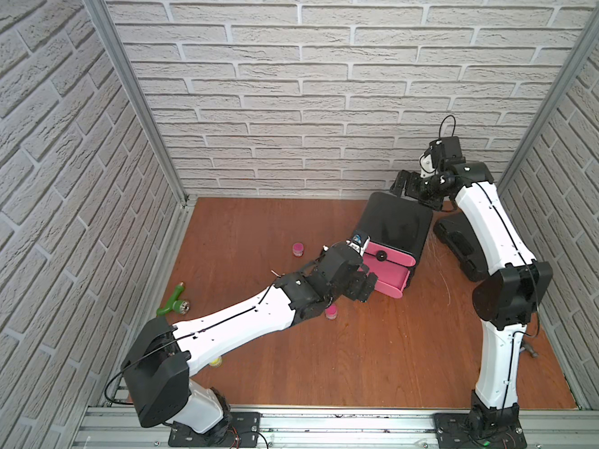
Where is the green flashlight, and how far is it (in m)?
(174, 304), 0.924 m
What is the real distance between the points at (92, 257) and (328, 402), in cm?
66.6
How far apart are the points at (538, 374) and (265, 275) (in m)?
0.794
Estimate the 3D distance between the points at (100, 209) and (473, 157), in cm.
113.5
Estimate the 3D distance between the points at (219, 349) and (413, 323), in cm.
62.0
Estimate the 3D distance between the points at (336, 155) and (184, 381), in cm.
86.8
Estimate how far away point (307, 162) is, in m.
1.147
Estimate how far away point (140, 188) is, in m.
0.993
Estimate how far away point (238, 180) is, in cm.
121.6
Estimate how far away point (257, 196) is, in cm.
126.3
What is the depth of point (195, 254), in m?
1.089
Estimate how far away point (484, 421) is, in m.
0.668
